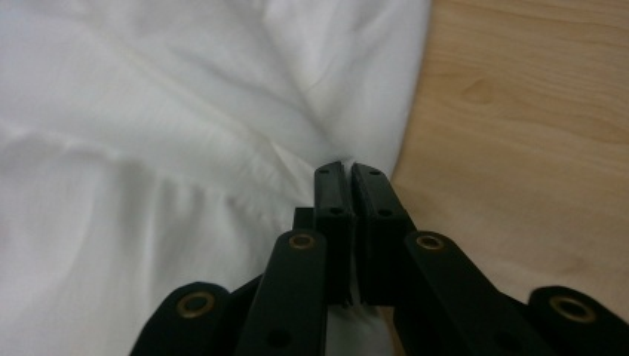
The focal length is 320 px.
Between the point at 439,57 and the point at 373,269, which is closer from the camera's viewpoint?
the point at 373,269

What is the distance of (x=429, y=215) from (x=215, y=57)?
0.353ft

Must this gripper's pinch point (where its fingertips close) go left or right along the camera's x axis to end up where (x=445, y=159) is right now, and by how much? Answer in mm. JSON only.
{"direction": "right", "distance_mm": 41}

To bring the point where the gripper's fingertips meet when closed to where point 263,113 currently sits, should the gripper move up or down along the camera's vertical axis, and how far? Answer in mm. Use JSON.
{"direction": "up", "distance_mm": 32}

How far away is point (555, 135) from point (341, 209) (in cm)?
9.9

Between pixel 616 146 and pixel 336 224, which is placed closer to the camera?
pixel 336 224

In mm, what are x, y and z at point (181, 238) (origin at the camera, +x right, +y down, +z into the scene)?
(-38, 17, 93)

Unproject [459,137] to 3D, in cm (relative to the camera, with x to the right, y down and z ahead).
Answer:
(5.7, -1.6, 12.5)

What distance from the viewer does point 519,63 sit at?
0.140 metres

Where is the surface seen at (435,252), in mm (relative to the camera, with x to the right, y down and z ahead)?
(26, 16, 68)

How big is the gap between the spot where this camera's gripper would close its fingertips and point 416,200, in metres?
0.028

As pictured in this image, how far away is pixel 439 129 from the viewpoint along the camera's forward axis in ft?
0.417

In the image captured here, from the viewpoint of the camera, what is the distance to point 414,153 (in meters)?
0.123

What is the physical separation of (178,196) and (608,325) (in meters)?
0.104

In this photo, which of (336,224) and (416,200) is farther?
(416,200)

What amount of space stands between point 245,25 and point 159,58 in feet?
0.136

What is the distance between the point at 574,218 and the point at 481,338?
0.088 m

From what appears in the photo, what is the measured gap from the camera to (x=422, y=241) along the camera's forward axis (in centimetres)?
7.3

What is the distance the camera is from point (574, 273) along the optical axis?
0.100m

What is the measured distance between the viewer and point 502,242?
0.347ft

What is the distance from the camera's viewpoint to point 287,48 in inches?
5.63

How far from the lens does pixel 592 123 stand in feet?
0.405

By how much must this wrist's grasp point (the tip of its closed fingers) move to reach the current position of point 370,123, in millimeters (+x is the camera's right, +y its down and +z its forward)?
(11, -28, 2)

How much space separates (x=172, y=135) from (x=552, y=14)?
180 millimetres

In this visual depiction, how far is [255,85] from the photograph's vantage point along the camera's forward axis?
0.125 m
